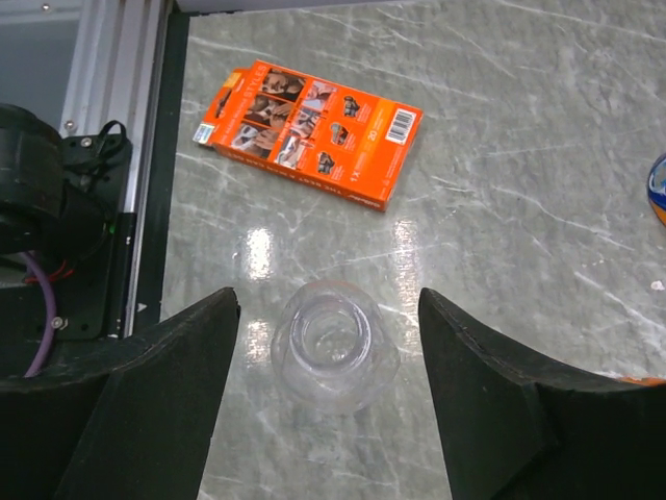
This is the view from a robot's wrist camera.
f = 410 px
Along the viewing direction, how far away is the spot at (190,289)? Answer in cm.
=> I'd say 37 cm.
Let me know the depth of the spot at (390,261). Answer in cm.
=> Maybe 36 cm.
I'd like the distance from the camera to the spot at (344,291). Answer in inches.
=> About 14 in from the camera.
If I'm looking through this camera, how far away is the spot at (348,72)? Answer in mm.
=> Approximately 425 mm.
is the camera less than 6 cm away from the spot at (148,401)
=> No
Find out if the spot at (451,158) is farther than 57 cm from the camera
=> No
